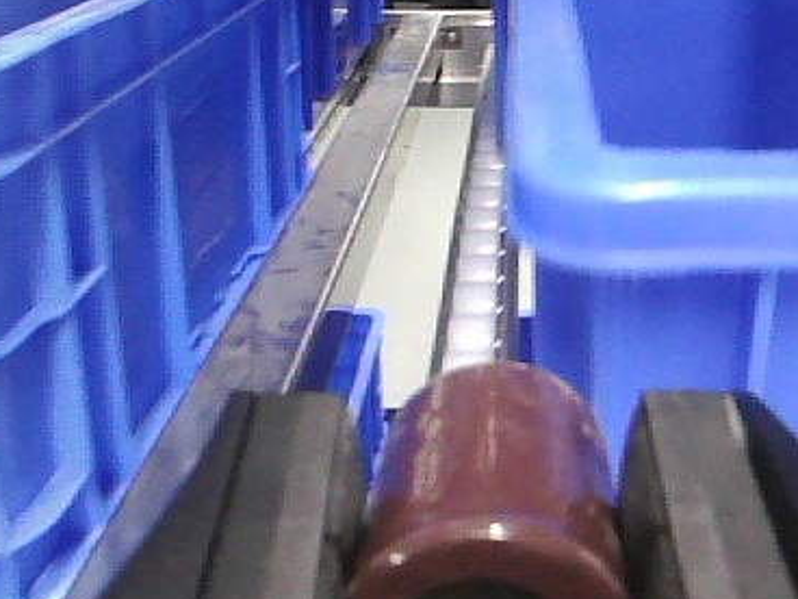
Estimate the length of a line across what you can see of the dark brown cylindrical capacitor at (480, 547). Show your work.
True size ≈ 2.3 cm
Edge pixels: (363, 547), (619, 547)
Apparent size = 619 - 363 = 256 px
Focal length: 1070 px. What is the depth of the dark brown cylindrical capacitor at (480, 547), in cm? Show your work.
Depth = focal length · true size / apparent size = 1070 · 2.3 / 256 = 9.6 cm
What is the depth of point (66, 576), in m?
0.32
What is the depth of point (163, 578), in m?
0.08
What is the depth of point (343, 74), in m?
0.94
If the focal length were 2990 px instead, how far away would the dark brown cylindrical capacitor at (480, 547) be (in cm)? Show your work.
Depth = focal length · true size / apparent size = 2990 · 2.3 / 256 = 26.9 cm
